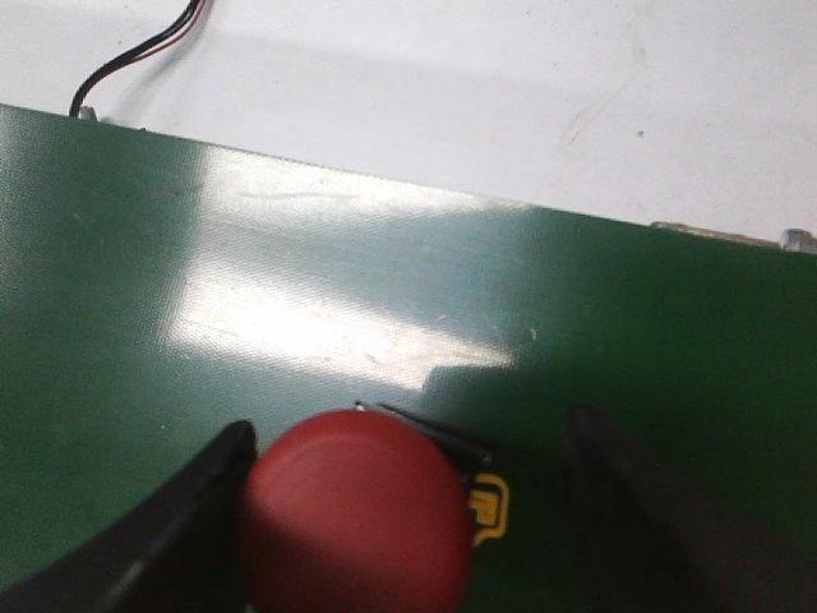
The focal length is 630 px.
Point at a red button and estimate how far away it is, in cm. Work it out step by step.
Pixel: (355, 524)
Endpoints: (241, 511), (469, 511)
Apparent size = 469 - 241 = 228 px
Physical size ≈ 3.5 cm
Distance = focal length * physical size / apparent size = 630 * 3.5 / 228 = 9.7 cm
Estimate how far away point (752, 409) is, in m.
0.16
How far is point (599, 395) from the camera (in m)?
0.17
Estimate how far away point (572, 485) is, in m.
0.11
